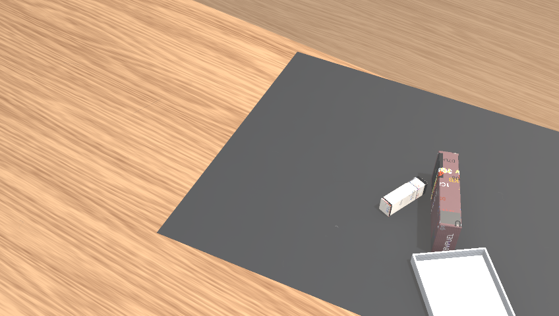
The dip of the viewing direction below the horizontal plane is 44 deg.
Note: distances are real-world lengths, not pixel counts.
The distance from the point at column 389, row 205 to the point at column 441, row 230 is 2.7 in.
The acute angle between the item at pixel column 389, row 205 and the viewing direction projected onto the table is 49 deg.
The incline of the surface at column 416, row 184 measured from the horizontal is 1 deg.
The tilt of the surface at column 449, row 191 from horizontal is 0 deg.
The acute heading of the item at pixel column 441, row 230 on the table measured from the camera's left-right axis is 81 deg.
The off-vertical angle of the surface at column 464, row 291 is 90 deg.
